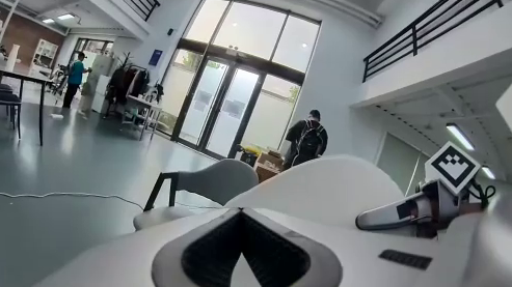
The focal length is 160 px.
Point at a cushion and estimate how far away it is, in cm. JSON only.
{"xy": [159, 216], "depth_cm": 62.0}
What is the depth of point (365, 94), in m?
2.490
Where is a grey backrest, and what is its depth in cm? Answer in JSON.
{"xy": [225, 178], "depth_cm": 83.9}
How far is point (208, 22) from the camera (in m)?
3.758
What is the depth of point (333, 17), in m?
3.052
